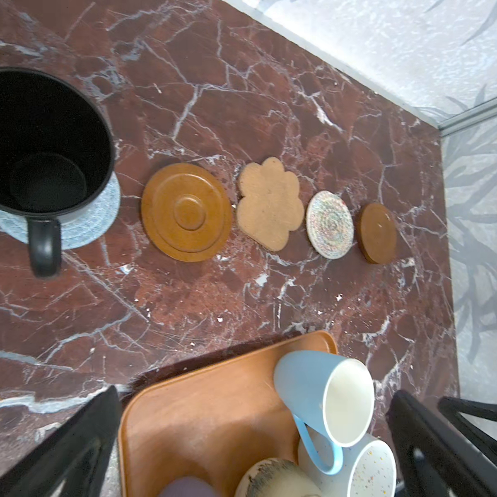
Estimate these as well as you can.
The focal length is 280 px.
<question>Looking at the image, how far left or right of the fingertips is the black cup located at x=24, y=135?
[1] left: 0.183 m
[2] right: 0.183 m</question>
<answer>[1]</answer>
<question>which direction should the robot hand go, and how much, to face the orange-brown tray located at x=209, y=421 straight on
[1] left: 0.049 m and down: 0.227 m
[2] left: 0.049 m and up: 0.227 m
[3] right: 0.049 m and up: 0.227 m
[4] right: 0.049 m and down: 0.227 m</question>
<answer>[1]</answer>
<question>Is the light blue cup located at x=322, y=384 less than 0.1 m from the gripper's fingertips?
[1] No
[2] Yes</question>
<answer>[1]</answer>
